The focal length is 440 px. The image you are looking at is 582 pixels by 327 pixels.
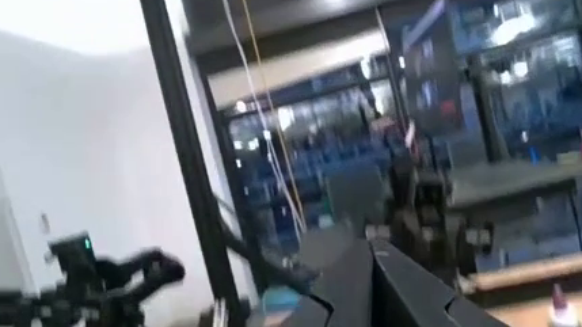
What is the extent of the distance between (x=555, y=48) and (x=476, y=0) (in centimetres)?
65.1

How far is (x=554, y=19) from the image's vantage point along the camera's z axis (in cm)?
295.7

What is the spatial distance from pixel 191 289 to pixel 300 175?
45.27 inches

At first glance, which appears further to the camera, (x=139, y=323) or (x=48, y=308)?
(x=139, y=323)

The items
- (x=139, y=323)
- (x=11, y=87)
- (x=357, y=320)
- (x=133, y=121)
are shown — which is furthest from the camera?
(x=133, y=121)

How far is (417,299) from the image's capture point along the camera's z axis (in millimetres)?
70

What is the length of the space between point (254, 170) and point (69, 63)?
1.436 meters

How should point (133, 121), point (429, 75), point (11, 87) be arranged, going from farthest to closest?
point (133, 121)
point (11, 87)
point (429, 75)

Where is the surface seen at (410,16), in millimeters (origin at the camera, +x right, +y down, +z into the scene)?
(853, -1038, 3086)

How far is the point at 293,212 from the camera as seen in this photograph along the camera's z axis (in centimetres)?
341.9

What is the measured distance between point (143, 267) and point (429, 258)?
2.248ft

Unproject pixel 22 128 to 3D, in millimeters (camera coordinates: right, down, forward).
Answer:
(-1307, -169, 2267)

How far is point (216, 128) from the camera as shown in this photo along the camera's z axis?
11.489 feet

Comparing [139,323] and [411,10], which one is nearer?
[139,323]

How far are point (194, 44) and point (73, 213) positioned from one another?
61.62 inches

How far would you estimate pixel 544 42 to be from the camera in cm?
298.3

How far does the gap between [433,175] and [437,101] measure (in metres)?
0.724

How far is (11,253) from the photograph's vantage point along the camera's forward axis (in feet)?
6.945

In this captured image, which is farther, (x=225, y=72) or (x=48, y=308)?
(x=225, y=72)

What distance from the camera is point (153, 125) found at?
303.8 centimetres

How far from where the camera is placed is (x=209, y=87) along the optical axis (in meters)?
3.466

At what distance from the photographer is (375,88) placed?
321.1cm

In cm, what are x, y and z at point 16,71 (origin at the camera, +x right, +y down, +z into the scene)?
(-135.9, -45.7, 232.3)
